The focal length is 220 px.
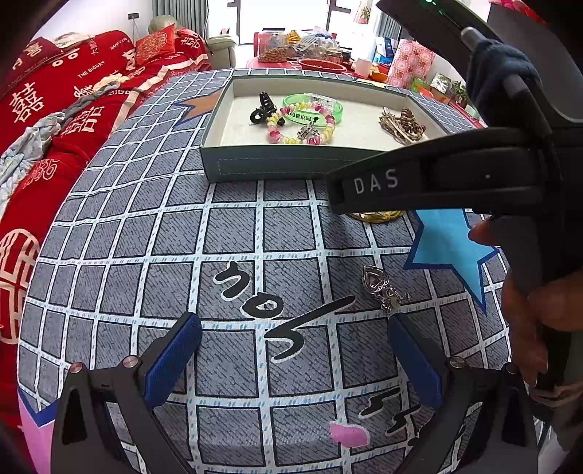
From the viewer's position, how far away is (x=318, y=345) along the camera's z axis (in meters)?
0.113

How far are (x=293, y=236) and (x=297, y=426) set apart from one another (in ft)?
0.381

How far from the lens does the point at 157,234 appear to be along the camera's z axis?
0.142m

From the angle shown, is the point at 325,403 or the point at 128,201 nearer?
the point at 325,403

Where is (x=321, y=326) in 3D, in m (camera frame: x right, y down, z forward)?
(0.015, 0.042, 0.119)

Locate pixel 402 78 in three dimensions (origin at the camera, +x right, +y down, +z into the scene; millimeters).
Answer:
(1202, -1903, 1748)

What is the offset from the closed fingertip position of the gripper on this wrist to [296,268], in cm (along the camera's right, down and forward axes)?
(0.1, -2.3, 0.7)

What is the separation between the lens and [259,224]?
15.2 centimetres

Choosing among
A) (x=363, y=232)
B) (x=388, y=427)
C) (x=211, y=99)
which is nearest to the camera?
(x=388, y=427)

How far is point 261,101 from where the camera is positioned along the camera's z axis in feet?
0.642

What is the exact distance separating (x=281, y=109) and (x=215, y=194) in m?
0.119

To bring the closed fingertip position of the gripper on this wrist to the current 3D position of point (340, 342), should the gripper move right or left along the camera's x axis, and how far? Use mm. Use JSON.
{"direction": "right", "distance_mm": 26}

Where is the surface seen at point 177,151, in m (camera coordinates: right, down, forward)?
(-0.121, -0.101, 0.194)

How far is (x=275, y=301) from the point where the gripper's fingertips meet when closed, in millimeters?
13

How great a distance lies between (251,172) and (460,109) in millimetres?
2429

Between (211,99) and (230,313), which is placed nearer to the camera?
(230,313)

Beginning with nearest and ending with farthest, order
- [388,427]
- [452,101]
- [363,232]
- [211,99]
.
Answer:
[388,427]
[363,232]
[211,99]
[452,101]

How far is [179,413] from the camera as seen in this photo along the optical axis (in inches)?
3.34

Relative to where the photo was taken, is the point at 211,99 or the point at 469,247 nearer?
the point at 469,247

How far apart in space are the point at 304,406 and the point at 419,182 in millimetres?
112

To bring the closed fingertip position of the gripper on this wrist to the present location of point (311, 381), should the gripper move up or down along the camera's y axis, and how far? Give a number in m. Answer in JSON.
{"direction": "down", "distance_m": 0.034}

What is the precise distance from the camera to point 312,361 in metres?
0.109

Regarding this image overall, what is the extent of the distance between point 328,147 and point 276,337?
5.14 inches

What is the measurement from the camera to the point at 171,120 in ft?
0.774

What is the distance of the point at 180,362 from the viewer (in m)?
0.084

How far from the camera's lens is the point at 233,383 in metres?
0.099

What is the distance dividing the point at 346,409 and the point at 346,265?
0.286 ft
